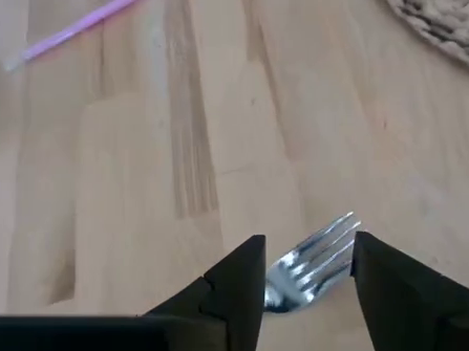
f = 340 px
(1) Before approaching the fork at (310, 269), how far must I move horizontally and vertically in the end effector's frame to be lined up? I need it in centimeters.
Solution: Go 0.8 centimeters to the right and 4.4 centimeters down.
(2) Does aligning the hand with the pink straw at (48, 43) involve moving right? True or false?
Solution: false
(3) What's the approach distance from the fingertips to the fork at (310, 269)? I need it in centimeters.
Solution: Approx. 5.3 centimeters.
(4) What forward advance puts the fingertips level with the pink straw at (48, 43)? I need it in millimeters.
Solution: 192 millimeters along the approach axis.
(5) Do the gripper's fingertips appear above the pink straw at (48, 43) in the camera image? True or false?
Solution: False.
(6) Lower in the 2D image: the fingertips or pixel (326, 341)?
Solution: Pixel (326, 341) is lower in the 2D image.
